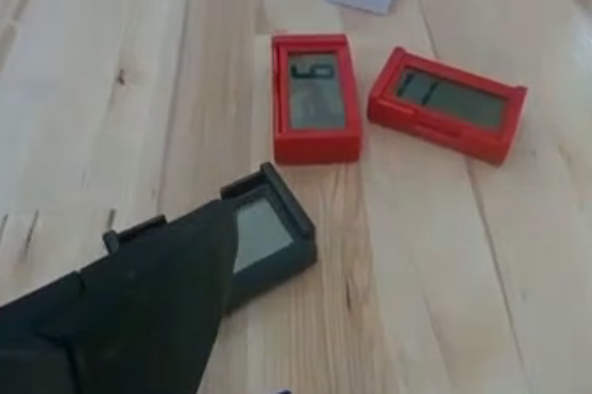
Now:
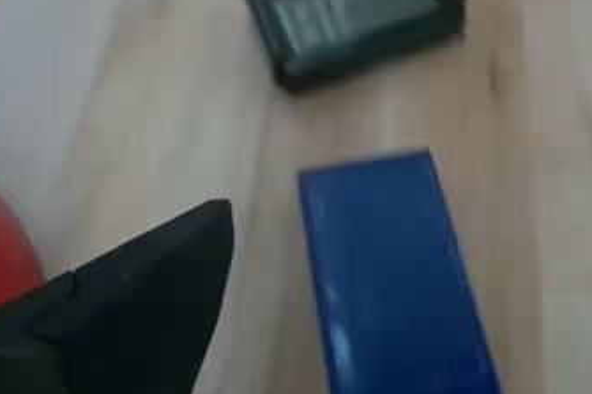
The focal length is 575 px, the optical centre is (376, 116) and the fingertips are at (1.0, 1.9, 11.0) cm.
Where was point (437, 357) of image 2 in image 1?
out of view
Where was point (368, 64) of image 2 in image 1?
[235, 304]
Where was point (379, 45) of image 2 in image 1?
[242, 283]
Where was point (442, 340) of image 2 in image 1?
out of view
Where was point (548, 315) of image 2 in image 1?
out of view
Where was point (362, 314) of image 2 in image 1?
out of view
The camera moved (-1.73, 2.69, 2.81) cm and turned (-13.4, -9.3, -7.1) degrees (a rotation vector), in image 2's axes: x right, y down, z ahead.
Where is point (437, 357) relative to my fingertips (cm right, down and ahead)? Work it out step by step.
Same point in image 1: out of view, so can't triangulate
Depth by eye ≈ 9.7 cm
Right of the camera = (x − centre x) × depth ÷ focal length = (437 − 376) × 9.7 ÷ 575 = 1.0 cm
Down from the camera = (y − centre y) × depth ÷ focal length = (357 − 116) × 9.7 ÷ 575 = 4.1 cm
Offset = (right, down, depth) − fingertips = (1.0, 4.1, 9.7) − (1.0, 1.9, 11.0) = (0.0, 2.2, -1.3) cm
Would closing now pinch that exact spot? maybe
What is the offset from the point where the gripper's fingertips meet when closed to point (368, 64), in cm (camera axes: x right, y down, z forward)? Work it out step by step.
Same point in image 1: (235, 304)
Lens distortion: small
With the camera's turn undone = (235, 304) rotated by (13.4, 9.3, 7.1) degrees = (323, 149)
Parallax in y = 149 − 64 = 85 px
Pixels from centre = 149 − 116 = 33 px
Depth = (focal length × move down − pixels from centre × move ahead) ÷ parallax = (575 × 2.69 − 33 × 2.81) ÷ 85 = (1546.75 − 92.73) ÷ 85 = 1454.02 ÷ 85 = 17.1 cm
Right of the camera = (x − centre x) × depth ÷ focal length = (368 − 376) × 17.1 ÷ 575 = -0.2 cm
Down from the camera = (y − centre y) × depth ÷ focal length = (64 − 116) × 17.1 ÷ 575 = -1.5 cm
Offset = (right, down, depth) − fingertips = (-0.2, -1.5, 17.1) − (1.0, 1.9, 11.0) = (-1.2, -3.4, 6.1) cm
Would closing now pinch that exact spot? no
